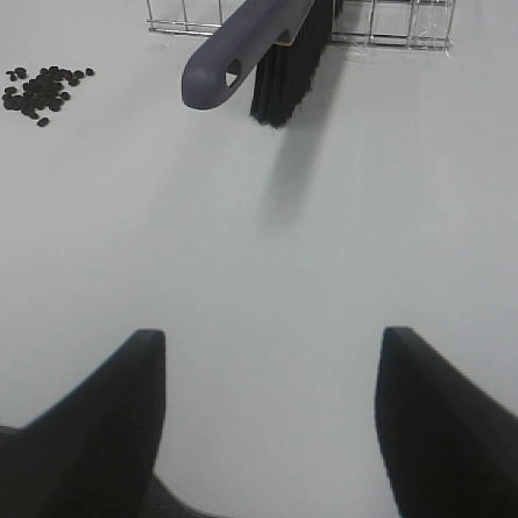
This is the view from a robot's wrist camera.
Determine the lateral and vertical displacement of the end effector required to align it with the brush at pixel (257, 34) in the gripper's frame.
left: 2mm; up: 50mm
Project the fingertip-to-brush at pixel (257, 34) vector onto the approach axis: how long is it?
273mm
